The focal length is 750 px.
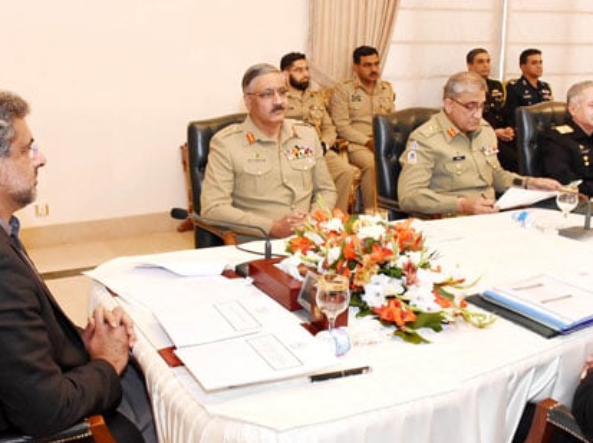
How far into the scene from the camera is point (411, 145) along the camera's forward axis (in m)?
3.68

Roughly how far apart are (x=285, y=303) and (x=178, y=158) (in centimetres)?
404

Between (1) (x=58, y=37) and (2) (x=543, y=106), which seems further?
(1) (x=58, y=37)

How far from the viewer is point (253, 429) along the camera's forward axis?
1456 mm

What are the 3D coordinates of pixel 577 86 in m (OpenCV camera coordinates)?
(1.52, -0.73, 4.00)

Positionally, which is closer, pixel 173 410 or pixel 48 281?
pixel 173 410

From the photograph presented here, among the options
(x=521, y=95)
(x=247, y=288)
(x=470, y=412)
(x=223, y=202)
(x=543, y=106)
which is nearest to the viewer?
(x=470, y=412)

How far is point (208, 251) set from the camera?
264 centimetres

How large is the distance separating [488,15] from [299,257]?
570cm

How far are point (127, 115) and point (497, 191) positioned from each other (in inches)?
117

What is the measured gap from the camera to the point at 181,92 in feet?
19.0

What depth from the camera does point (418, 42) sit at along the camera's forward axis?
22.2 ft

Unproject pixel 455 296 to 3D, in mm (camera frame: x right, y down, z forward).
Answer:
(447, 209, 2084)

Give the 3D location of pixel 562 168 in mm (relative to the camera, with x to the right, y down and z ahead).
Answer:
(1406, -282, 3907)

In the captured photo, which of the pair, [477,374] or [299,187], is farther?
[299,187]

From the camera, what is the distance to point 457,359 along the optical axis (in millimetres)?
1747

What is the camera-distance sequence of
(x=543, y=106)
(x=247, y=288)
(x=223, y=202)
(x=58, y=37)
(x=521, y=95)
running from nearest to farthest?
1. (x=247, y=288)
2. (x=223, y=202)
3. (x=543, y=106)
4. (x=58, y=37)
5. (x=521, y=95)

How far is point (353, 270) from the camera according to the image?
197cm

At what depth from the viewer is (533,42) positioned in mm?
7418

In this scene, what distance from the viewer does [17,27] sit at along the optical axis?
17.3ft

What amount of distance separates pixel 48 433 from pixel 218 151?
6.24ft

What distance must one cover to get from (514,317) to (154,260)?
45.5 inches

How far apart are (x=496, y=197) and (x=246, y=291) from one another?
209cm
